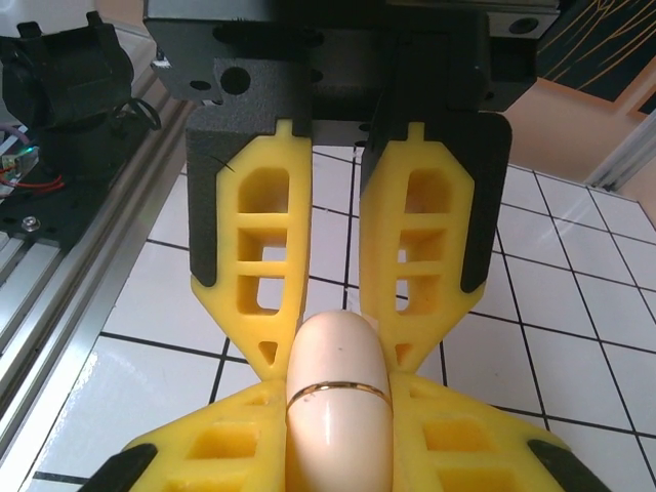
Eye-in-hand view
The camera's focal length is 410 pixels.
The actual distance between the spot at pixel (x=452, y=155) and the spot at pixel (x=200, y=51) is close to 6.1 cm.
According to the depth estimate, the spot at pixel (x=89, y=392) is 29.1 cm from the camera.
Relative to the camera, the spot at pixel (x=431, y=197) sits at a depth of 9.5 cm.
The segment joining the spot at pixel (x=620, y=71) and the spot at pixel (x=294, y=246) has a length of 73.3 cm.
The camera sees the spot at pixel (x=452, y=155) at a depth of 8.5 cm.
